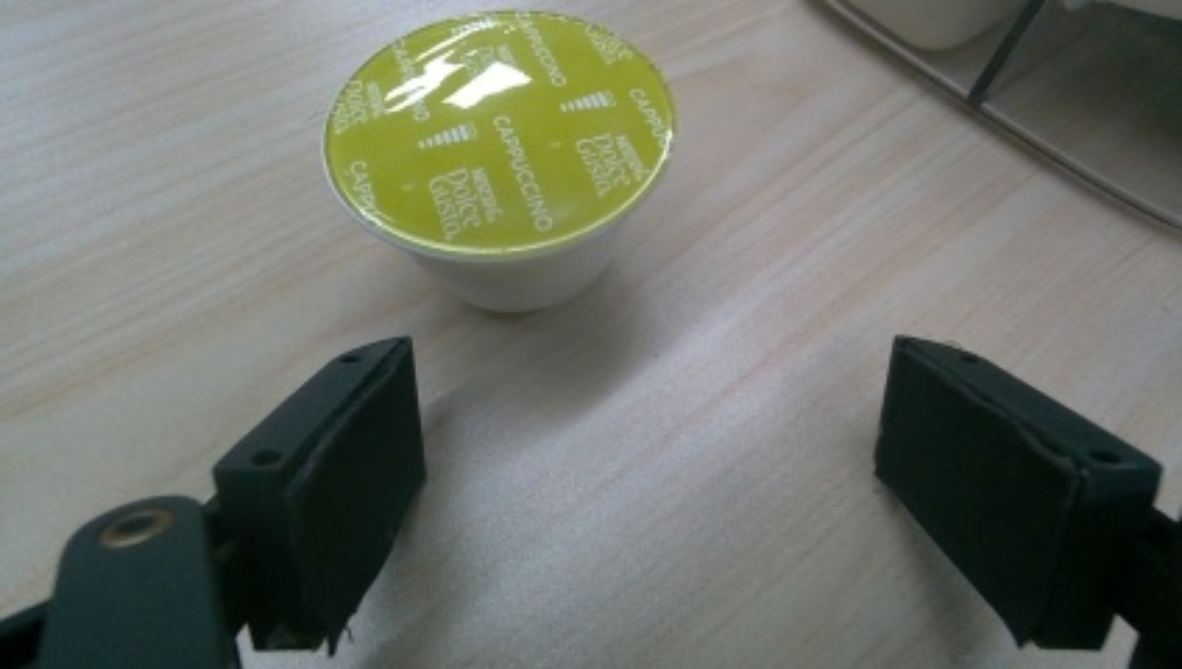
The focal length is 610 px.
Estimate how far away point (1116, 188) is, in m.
0.135
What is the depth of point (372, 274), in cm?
12.6
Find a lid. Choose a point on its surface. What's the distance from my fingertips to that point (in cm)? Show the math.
Where the fingertips would meet: pixel (642, 375), depth ~ 11.4 cm
Lid: pixel (497, 129), depth ~ 9.3 cm
Forward = object depth - fingertip depth = 9.3 - 11.4 = -2.1 cm
Right of the fingertips ~ -2.4 cm
Down from the fingertips ~ -3.9 cm
Distance = sqrt(forward**2 + right**2 + down**2) = sqrt((-2.1)**2 + (-2.4)**2 + (-3.9)**2) = 5.0 cm
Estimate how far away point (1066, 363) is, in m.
0.116
